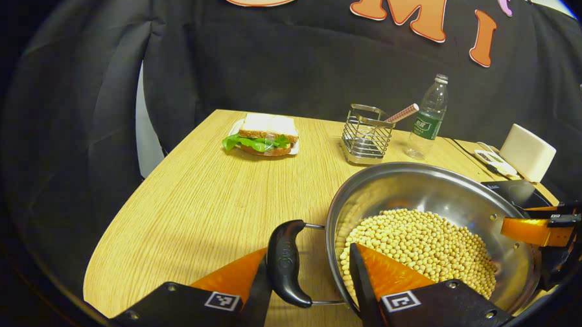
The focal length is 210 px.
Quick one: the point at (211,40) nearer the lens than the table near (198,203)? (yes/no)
no
